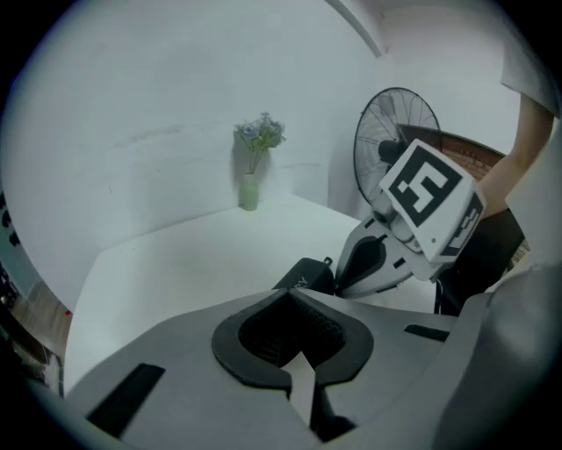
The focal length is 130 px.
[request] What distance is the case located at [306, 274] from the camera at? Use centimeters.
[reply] In this image, the depth of the case located at [306, 274] is roughly 16.1 centimeters.
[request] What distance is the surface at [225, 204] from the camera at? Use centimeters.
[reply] In this image, the depth of the surface at [225, 204] is roughly 45.0 centimeters.
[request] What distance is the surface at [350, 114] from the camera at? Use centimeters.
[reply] In this image, the depth of the surface at [350, 114] is roughly 67.6 centimeters.
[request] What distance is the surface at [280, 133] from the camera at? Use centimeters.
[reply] In this image, the depth of the surface at [280, 133] is roughly 35.6 centimeters.
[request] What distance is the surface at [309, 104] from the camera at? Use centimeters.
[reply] In this image, the depth of the surface at [309, 104] is roughly 48.1 centimeters.
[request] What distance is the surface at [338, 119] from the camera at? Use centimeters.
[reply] In this image, the depth of the surface at [338, 119] is roughly 62.9 centimeters.
